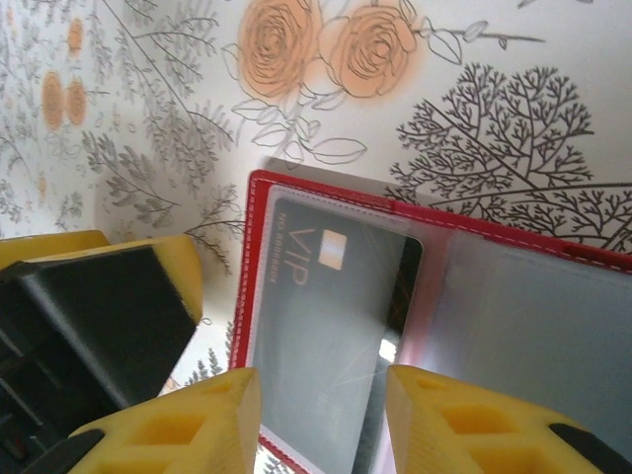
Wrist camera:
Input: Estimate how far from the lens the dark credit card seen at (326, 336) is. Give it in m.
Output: 0.131
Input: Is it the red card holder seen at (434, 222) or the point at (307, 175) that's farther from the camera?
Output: point at (307, 175)
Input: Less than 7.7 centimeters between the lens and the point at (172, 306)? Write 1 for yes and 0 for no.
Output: 0
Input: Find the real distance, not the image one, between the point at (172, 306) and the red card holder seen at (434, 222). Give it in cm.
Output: 9.3
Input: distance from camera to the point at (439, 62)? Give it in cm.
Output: 10.2
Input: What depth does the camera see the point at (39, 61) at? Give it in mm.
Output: 275
